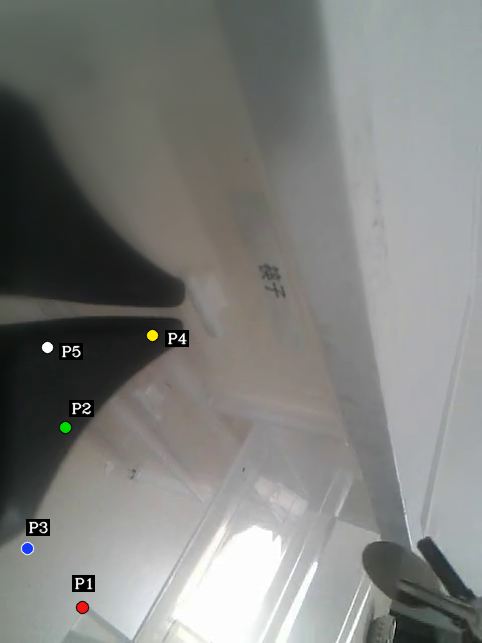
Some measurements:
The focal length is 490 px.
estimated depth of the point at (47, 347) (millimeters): 61
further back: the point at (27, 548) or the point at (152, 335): point at (27, 548)
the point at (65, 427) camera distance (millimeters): 67
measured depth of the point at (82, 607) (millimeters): 385
